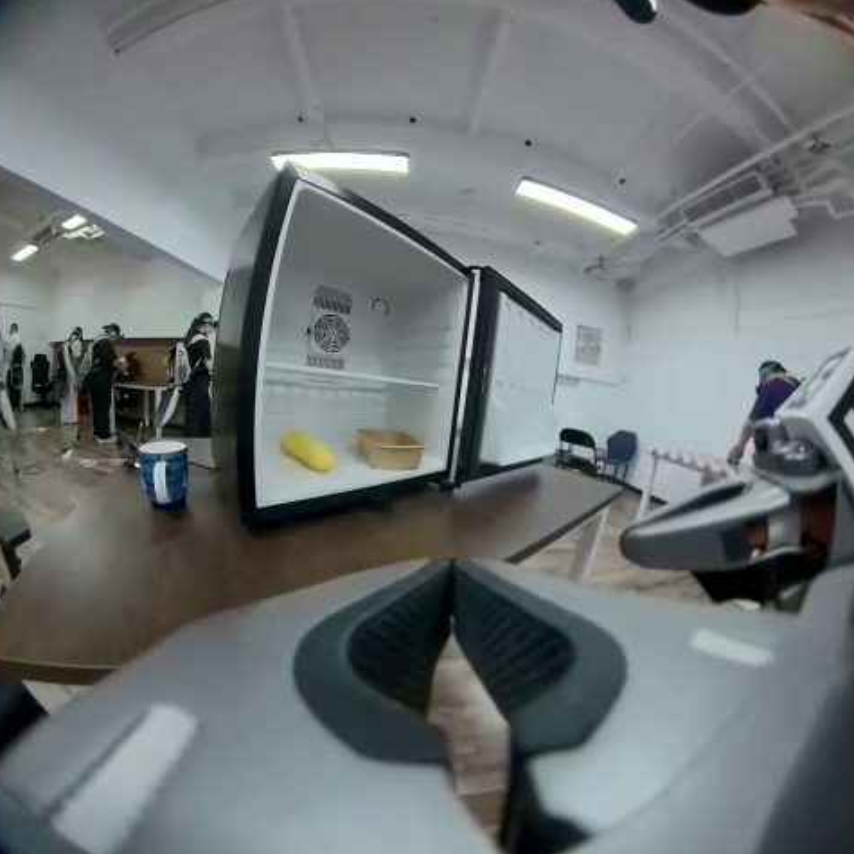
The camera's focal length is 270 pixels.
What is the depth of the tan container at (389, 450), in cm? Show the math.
Actual size: about 11.7 cm
Opposite edges: (360, 449), (421, 449)
Size in pixels = 421 - 360 = 61 px
Depth = focal length * actual size / size in pixels = 270 * 11.7 / 61 = 51.8 cm
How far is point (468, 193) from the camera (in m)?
2.504
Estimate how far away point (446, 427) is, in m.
0.587
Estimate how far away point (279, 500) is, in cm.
32.6
